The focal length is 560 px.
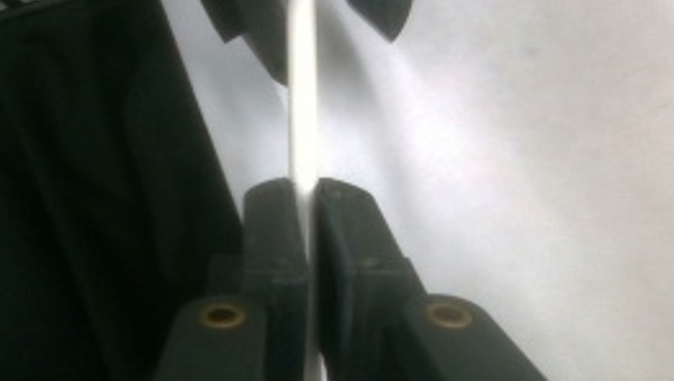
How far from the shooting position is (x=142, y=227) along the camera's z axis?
195 millimetres

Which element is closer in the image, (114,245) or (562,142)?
(562,142)

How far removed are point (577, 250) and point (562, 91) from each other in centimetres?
4.2

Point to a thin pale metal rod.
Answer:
(297, 70)

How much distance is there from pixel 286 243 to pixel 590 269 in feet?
0.31

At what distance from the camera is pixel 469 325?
6.6 centimetres

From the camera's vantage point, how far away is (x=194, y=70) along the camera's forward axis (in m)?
0.15

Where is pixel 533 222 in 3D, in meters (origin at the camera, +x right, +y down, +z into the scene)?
(0.048, 0.008, 0.146)

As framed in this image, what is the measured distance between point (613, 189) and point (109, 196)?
0.16 m

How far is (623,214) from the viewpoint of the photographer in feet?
0.48

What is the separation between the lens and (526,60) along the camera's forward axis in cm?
15.7

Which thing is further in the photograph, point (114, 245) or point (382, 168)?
point (114, 245)

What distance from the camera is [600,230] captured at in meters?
0.15

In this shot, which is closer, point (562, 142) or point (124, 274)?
point (562, 142)

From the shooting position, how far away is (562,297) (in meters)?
0.14

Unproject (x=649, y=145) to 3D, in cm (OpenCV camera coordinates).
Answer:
(7.7, -1.1, 15.2)

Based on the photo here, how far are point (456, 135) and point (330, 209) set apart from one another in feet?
0.24

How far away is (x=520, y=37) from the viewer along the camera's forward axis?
0.16 meters
